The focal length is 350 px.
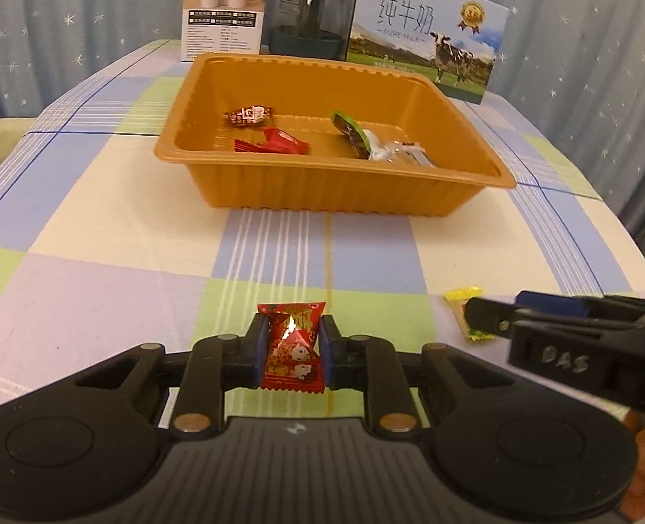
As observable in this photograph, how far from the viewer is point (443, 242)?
0.286m

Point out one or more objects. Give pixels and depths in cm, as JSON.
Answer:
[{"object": "humidifier box", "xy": [225, 9], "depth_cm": 43.3}]

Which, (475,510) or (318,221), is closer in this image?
(475,510)

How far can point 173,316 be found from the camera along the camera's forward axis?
7.69 inches

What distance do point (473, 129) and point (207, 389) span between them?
329mm

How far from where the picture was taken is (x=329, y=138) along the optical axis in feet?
1.183

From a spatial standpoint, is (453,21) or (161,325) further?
(453,21)

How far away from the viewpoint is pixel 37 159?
0.863ft

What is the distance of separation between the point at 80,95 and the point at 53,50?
0.554 m

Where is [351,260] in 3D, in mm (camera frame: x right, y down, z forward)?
(21, -1, 254)

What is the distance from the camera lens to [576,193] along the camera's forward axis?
1.351 ft

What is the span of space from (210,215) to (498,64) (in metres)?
0.794

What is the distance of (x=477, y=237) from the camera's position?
301mm

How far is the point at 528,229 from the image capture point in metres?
0.327

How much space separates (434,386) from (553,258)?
0.986 ft

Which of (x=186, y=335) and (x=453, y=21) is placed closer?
(x=186, y=335)

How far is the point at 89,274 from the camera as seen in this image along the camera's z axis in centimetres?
19.8

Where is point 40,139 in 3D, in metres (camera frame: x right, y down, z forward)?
(-0.318, -0.134, 0.285)
